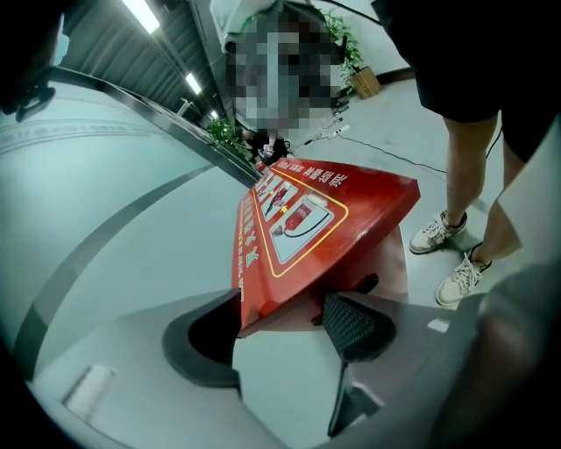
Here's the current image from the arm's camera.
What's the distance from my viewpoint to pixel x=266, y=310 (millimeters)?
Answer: about 81 millimeters
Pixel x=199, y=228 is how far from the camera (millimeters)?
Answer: about 355 millimeters
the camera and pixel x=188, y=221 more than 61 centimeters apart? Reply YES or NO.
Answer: NO
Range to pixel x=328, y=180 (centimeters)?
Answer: about 11 centimeters
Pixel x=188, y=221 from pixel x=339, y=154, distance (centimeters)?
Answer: about 129 centimeters
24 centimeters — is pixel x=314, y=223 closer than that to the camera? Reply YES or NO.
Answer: YES
